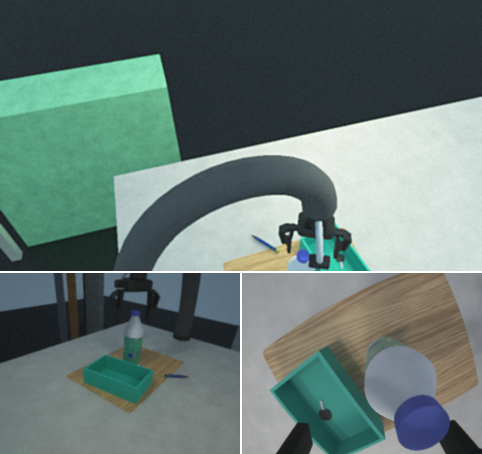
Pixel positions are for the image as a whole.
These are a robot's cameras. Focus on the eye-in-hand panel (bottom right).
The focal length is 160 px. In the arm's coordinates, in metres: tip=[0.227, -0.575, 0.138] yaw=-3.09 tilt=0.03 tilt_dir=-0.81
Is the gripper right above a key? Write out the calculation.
Key: at (324, 412)
Going straight down, the gripper lands at: (372, 369)
Error right in the picture ≈ -0.093 m
Error up in the picture ≈ -0.086 m
Picture right, in the arm's axes = (cos(yaw), sin(yaw)) = (cos(-3.09), sin(-3.09)) = (-0.999, -0.052)
Picture up, in the arm's axes = (-sin(yaw), cos(yaw)) = (0.052, -0.999)
Move = error right × picture right + error up × picture up = -0.093 × (-0.999, -0.052) + (-0.086) × (0.052, -0.999) = (0.088, 0.091) m
New position = tip + move = (0.227, -0.575) + (0.088, 0.091) = (0.315, -0.484) m
Distance to move = √(0.088² + 0.091²) = 0.127 m
Lined up (within 0.02 m)? 0.127 ≥ 0.02, so no
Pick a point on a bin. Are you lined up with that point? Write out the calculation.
Bin: at (344, 416)
Going straight down, the gripper lands at: (372, 369)
Error right in the picture ≈ -0.054 m
Error up in the picture ≈ -0.097 m
Picture right, in the arm's axes = (cos(yaw), sin(yaw)) = (cos(-3.09), sin(-3.09)) = (-0.999, -0.052)
Picture up, in the arm's axes = (-sin(yaw), cos(yaw)) = (0.052, -0.999)
Move = error right × picture right + error up × picture up = -0.054 × (-0.999, -0.052) + (-0.097) × (0.052, -0.999) = (0.049, 0.100) m
New position = tip + move = (0.227, -0.575) + (0.049, 0.100) = (0.276, -0.475) m
Distance to move = √(0.049² + 0.100²) = 0.111 m
Lined up (within 0.02 m)? 0.111 ≥ 0.02, so no
